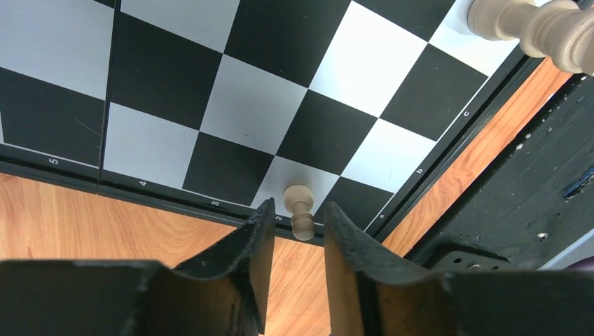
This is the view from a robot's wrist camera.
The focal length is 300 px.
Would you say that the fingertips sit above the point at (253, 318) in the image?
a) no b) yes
b
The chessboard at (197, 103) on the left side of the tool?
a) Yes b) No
a
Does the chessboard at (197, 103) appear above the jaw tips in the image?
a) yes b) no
a
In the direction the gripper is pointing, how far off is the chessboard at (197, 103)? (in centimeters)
1.8 cm.
